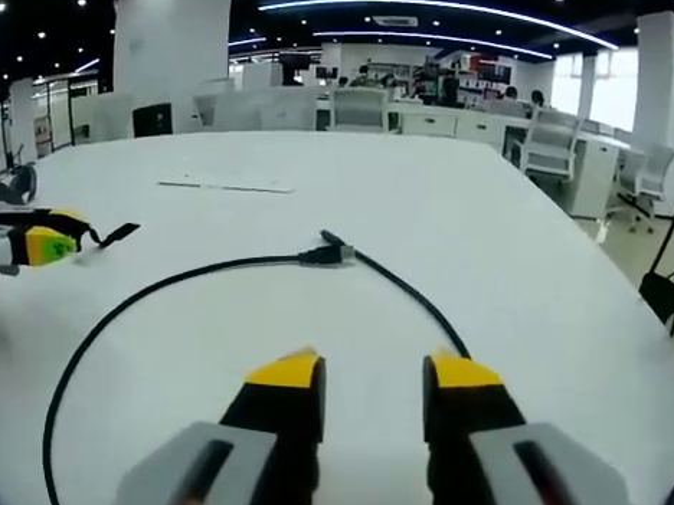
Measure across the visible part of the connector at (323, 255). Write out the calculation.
Real size ≈ 5.3 cm
Opposite edges: (298, 255), (353, 255)
Apparent size = 353 − 298 = 55 px
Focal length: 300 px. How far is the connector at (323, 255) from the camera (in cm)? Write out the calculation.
Distance = focal length × real size ÷ apparent size = 300 × 5.3 ÷ 55 = 28.9 cm
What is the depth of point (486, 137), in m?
2.268
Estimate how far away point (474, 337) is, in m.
0.204
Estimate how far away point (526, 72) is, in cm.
550.6
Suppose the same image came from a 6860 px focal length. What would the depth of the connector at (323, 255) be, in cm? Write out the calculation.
Distance = focal length × real size ÷ apparent size = 6860 × 5.3 ÷ 55 = 661.1 cm
